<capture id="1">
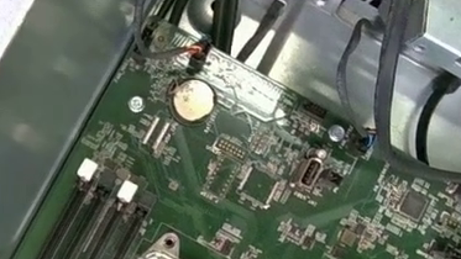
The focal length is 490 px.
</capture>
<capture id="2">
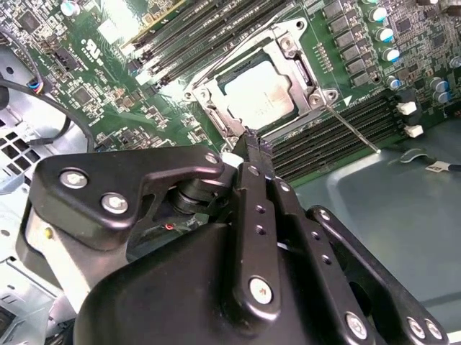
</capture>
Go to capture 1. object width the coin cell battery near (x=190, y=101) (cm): 2.1
